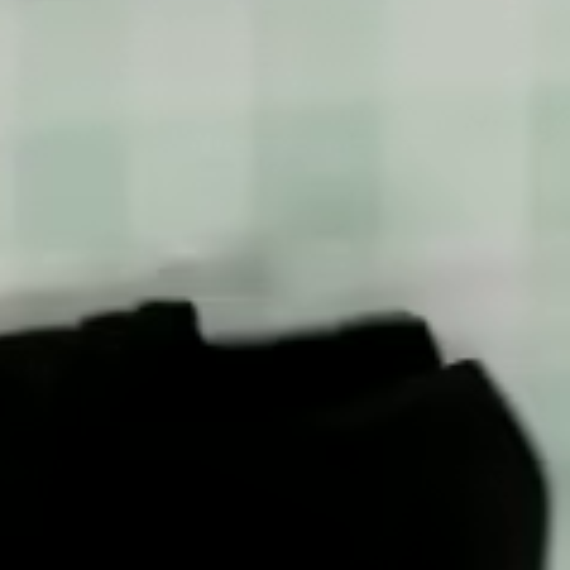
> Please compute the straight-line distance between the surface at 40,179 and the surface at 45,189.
~0.4cm
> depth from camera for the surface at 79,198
~35.1cm
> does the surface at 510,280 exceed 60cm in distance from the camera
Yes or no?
No
